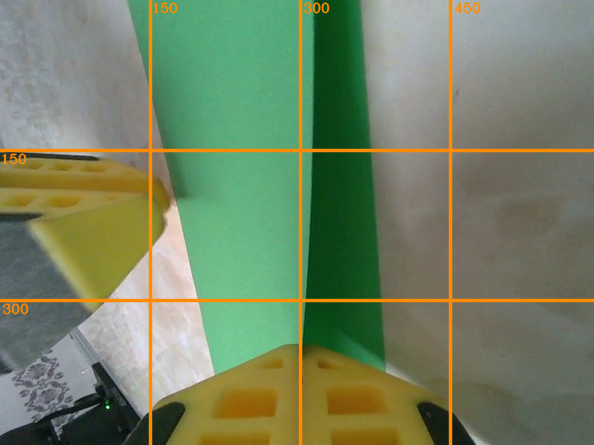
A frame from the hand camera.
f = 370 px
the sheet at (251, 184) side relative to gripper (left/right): Left
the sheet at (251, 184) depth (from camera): 0.112 m
